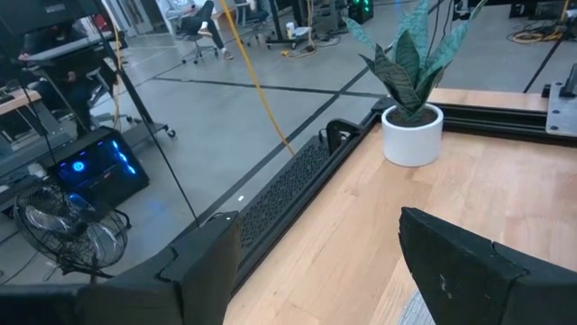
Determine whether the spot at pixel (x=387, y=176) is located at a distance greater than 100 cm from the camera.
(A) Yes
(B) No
(B)

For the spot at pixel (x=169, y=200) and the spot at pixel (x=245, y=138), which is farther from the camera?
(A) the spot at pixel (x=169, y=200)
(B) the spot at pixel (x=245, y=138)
(B)

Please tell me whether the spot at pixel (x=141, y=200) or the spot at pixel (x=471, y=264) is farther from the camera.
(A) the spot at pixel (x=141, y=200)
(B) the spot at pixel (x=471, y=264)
(A)

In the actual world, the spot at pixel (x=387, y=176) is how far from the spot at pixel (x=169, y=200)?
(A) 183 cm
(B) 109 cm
(A)

